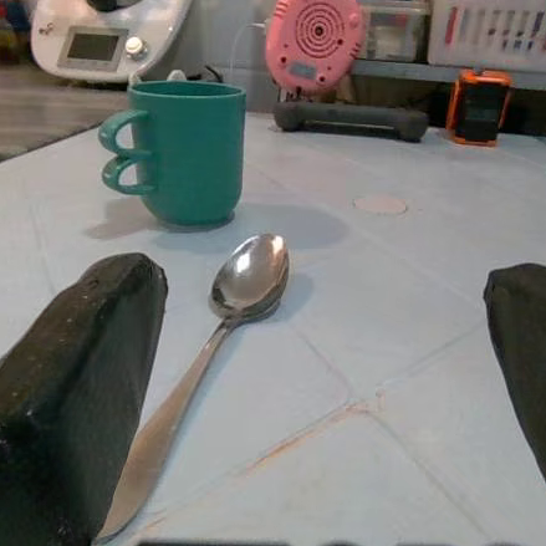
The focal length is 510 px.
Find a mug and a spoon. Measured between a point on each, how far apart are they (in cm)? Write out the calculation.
Mug: pixel (188, 123), depth ≈ 32.6 cm
Spoon: pixel (249, 287), depth ≈ 26.9 cm
Gap in the image plane ≈ 11.3 cm
Depth gap = 32.6 − 26.9 = 5.7 cm
Total distance = √(gap in the image plane² + depth gap²) = √(11.3² + 5.7²) = 12.7 cm
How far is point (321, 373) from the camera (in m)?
0.226
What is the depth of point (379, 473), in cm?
17.9
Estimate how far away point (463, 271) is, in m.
0.327
